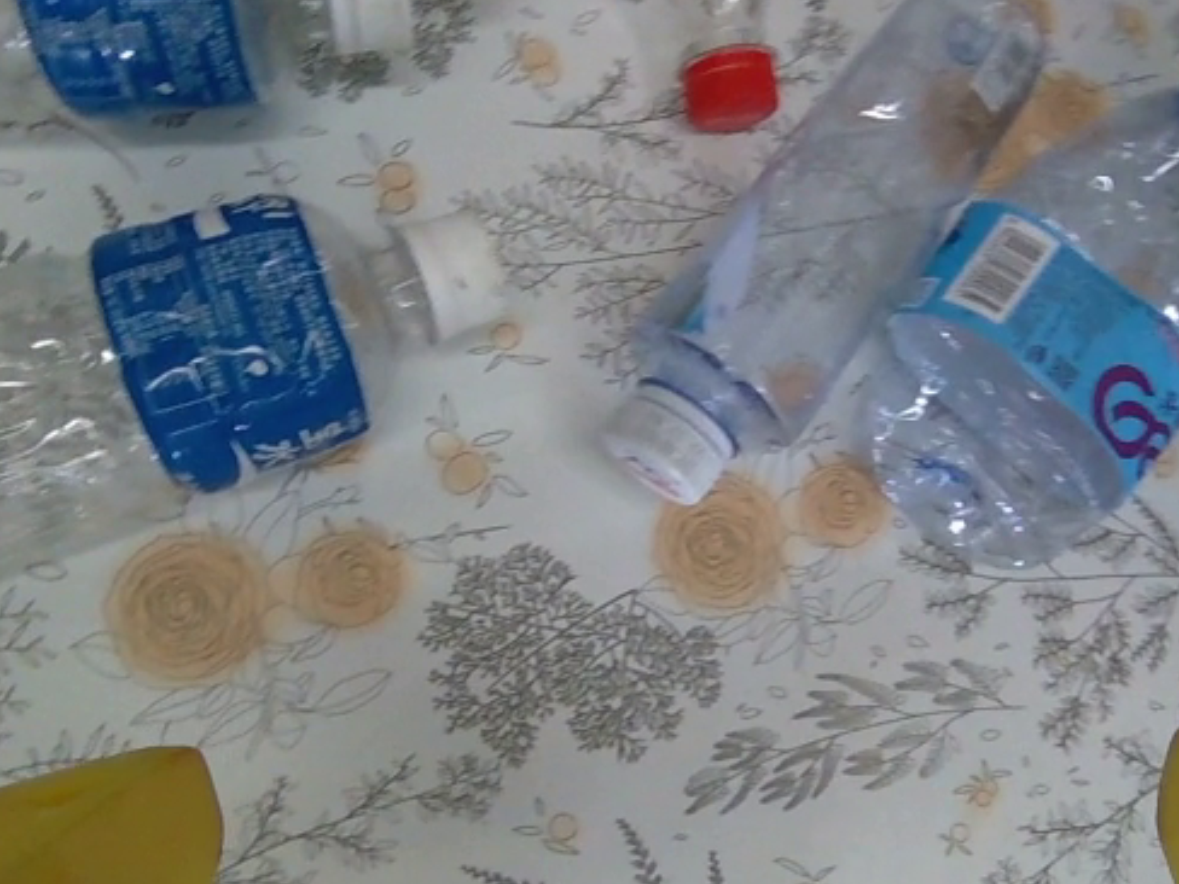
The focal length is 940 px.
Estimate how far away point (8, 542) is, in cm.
21.3
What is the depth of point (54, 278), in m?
0.21
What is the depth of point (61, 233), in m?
0.26
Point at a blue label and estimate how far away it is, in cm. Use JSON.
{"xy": [216, 305], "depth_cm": 20.4}
